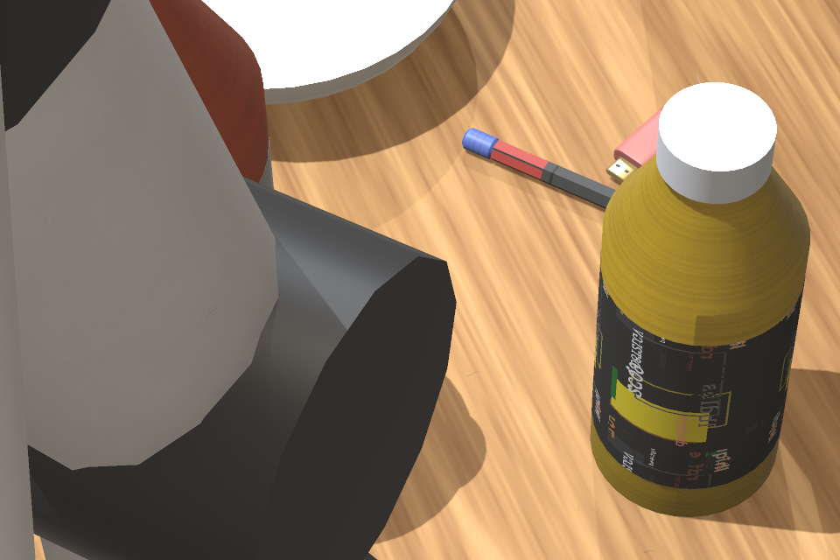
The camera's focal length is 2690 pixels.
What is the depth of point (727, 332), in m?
0.711
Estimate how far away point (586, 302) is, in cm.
83.0
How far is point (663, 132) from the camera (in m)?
0.686
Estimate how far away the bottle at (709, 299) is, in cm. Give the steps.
Physical size ≈ 5.4 cm
Edge pixels: (598, 292), (800, 306)
Size in pixels = sqrt((800 - 598)^2 + (306 - 292)^2) = 202 px
Distance = focal length * physical size / size in pixels = 2690 * 5.4 / 202 = 71.9 cm
